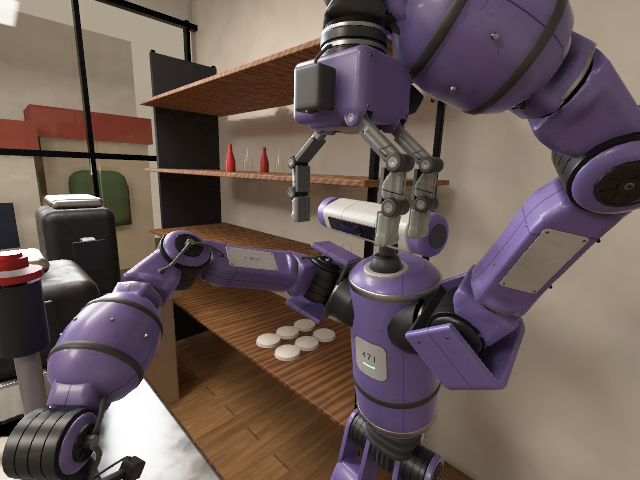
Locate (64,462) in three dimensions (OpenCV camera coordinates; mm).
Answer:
(-275, 240, 353)

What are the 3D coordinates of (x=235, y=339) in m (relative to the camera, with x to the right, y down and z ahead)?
(-0.517, 0.609, 2.005)

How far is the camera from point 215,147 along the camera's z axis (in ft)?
9.784

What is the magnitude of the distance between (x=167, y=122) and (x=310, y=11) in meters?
1.386

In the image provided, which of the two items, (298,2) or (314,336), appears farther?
(298,2)

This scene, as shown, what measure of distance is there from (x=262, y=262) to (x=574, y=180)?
0.574 m

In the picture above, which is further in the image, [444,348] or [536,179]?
[536,179]

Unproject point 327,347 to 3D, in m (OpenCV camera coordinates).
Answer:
(0.045, 0.639, 1.948)

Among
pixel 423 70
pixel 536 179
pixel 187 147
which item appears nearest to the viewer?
pixel 423 70

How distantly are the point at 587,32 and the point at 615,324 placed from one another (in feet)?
3.734

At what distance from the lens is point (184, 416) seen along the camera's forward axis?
2194mm

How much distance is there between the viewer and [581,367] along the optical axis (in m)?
1.397

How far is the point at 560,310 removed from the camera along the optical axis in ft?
4.673

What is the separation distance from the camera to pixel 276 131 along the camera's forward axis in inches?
102.73

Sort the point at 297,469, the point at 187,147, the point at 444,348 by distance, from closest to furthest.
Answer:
the point at 444,348 < the point at 297,469 < the point at 187,147

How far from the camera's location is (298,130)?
243.1 cm

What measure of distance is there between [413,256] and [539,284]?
33.5 centimetres

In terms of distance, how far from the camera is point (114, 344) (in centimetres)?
43.0

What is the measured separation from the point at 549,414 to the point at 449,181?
1.171m

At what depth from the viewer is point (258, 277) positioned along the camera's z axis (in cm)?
72.8

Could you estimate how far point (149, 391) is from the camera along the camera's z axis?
105.2 centimetres

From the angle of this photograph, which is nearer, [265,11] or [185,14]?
[265,11]

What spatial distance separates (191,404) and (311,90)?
256.3 cm
